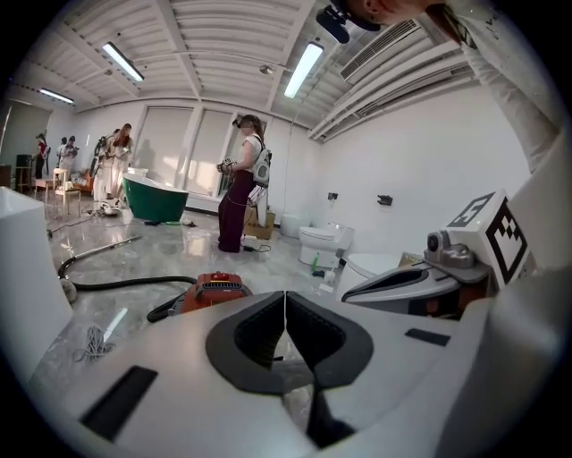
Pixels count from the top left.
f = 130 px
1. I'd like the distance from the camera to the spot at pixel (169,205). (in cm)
164.0 cm.
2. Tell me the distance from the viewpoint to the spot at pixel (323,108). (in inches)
89.3 in.
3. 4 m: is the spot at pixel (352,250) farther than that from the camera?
No.
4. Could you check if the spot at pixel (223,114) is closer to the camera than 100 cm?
No.
